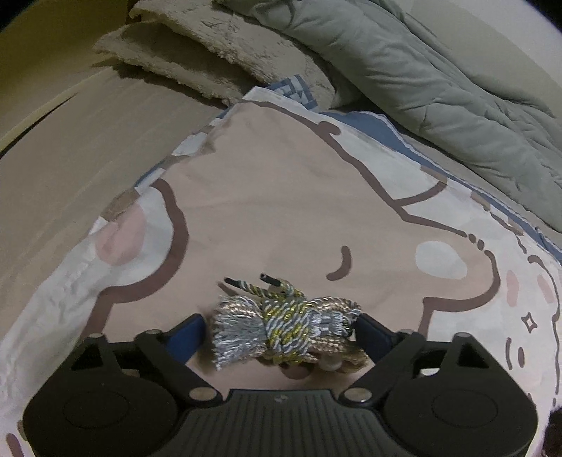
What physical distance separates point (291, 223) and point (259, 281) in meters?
0.060

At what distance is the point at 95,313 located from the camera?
0.132 meters

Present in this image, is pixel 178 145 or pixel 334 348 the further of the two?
pixel 178 145

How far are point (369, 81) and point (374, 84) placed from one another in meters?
0.011

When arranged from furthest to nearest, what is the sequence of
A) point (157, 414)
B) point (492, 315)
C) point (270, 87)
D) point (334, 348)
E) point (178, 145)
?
point (270, 87)
point (178, 145)
point (492, 315)
point (334, 348)
point (157, 414)

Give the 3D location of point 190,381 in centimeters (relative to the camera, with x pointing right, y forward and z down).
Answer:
(-2.6, 6.6, 3.6)

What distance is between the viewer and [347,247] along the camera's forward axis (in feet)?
0.703

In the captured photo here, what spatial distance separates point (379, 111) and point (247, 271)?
1.446 feet

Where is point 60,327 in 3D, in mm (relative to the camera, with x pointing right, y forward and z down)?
(-137, 116, 44)

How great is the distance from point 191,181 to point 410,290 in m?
0.200

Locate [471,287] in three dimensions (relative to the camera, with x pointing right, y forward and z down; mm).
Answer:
(191, 209, 31)

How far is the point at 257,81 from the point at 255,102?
0.337 feet

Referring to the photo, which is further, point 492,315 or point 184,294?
point 492,315

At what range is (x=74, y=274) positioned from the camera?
0.435 ft

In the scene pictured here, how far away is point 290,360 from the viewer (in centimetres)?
14.1

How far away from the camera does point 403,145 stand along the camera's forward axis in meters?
0.303

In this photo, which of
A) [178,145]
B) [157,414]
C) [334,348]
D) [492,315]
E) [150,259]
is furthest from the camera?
[178,145]

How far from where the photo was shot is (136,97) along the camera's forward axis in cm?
32.4

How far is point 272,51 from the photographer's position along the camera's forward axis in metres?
0.306

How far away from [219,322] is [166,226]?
88mm

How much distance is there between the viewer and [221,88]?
330 mm

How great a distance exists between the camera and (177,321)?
0.153 m
